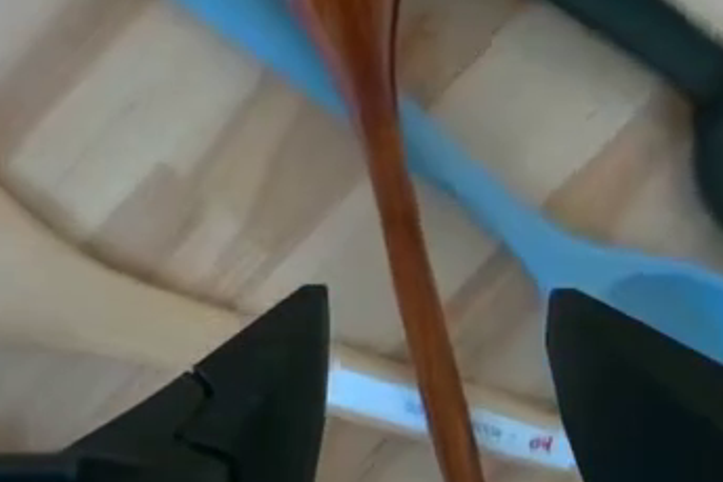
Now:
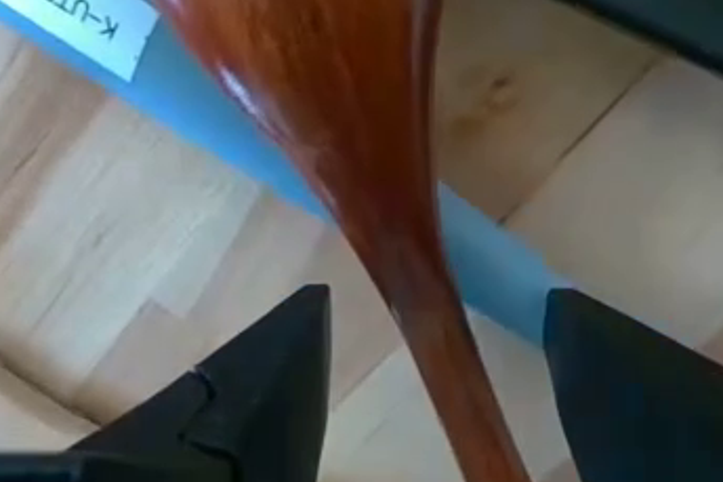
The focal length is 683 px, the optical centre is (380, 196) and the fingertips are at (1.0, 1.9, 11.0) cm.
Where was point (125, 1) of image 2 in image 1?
out of view
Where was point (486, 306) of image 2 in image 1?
[420, 168]
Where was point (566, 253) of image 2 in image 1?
[466, 131]
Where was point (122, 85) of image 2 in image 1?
out of view
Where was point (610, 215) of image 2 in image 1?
[491, 107]
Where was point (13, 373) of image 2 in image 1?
[41, 221]
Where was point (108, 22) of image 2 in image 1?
out of view
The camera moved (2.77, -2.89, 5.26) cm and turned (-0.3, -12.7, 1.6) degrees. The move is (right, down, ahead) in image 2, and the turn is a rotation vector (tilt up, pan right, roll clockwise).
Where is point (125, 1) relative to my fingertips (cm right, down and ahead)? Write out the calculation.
Same point in image 1: out of view, so can't triangulate
Estimated depth ≈ 9.4 cm
Right of the camera = (x - centre x) * depth / focal length = (125 - 380) * 9.4 / 683 = -3.5 cm
Down from the camera = (y - centre y) * depth / focal length = (1 - 196) * 9.4 / 683 = -2.7 cm
Offset = (right, down, depth) - fingertips = (-3.5, -2.7, 9.4) - (1.0, 1.9, 11.0) = (-4.5, -4.6, -1.6) cm
Between the fingers? no
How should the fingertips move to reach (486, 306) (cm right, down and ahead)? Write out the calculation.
Same point in image 1: (420, 168)
Lens distortion: small
Corrected for the turn = (420, 168) rotated by (0.3, 12.7, -1.6) degrees = (576, 160)
Shift in y = 160 - 306 = -146 px
Pixels from centre = 160 - 196 = -36 px
Depth = (focal length * move down - pixels from centre * move ahead) / shift = (683 * (-2.89) - (-36) * 5.26) / (-146) = (-1973.87 - (-189.36)) / (-146) = -1784.51 / (-146) = 12.2 cm
Right of the camera = (x - centre x) * depth / focal length = (486 - 380) * 12.2 / 683 = 1.9 cm
Down from the camera = (y - centre y) * depth / focal length = (306 - 196) * 12.2 / 683 = 2.0 cm
Offset = (right, down, depth) - fingertips = (1.9, 2.0, 12.2) - (1.0, 1.9, 11.0) = (0.9, 0.1, 1.2) cm
Between the fingers? maybe
